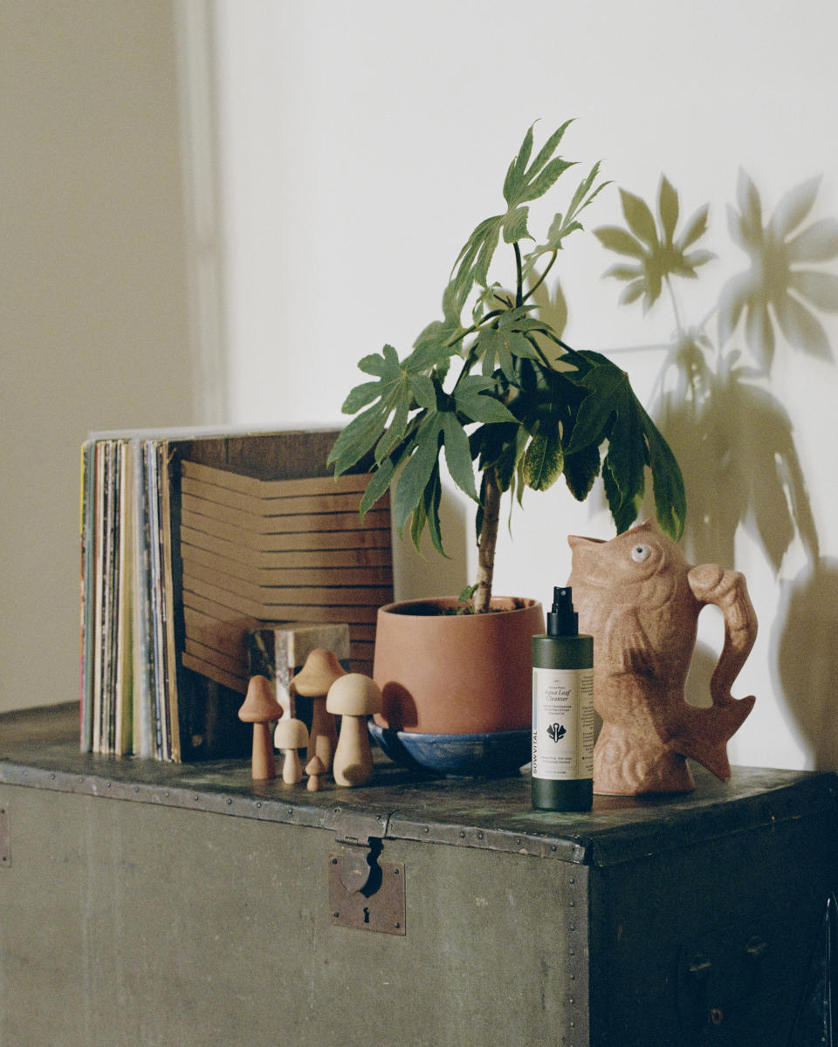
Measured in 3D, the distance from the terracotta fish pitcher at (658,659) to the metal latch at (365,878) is 33 centimetres.
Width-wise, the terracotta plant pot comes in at 15 centimetres.
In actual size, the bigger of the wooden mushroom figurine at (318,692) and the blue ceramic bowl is the blue ceramic bowl.
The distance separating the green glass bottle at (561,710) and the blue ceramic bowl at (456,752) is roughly 18 centimetres.
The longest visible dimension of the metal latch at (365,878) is 11 centimetres.
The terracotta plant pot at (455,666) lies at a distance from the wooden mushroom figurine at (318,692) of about 14 centimetres.
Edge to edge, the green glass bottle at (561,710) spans 5 centimetres.
